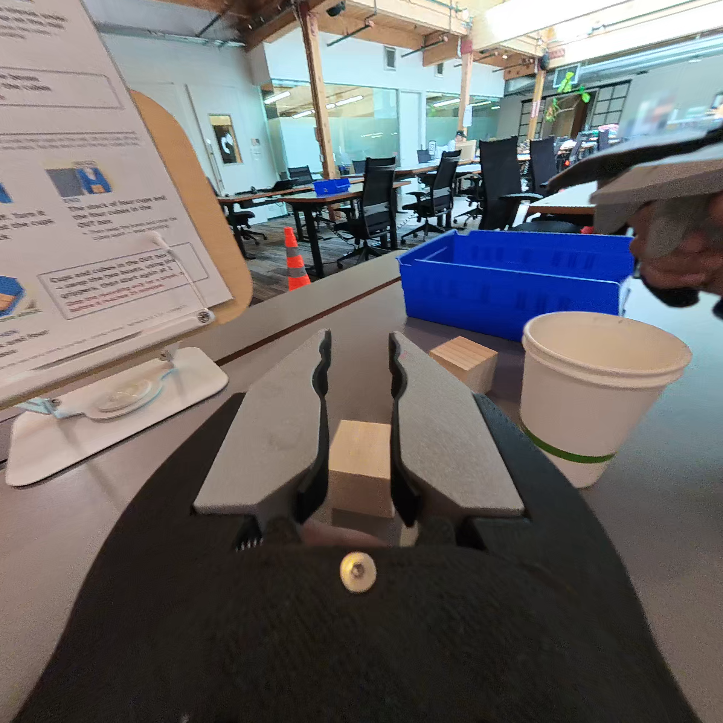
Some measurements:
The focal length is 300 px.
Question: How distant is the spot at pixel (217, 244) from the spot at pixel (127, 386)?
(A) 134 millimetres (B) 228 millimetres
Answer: (B) 228 millimetres

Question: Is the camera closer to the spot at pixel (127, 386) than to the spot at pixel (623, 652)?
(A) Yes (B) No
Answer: (B) No

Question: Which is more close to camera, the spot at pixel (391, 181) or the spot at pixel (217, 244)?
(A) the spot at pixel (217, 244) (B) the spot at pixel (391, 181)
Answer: (A) the spot at pixel (217, 244)

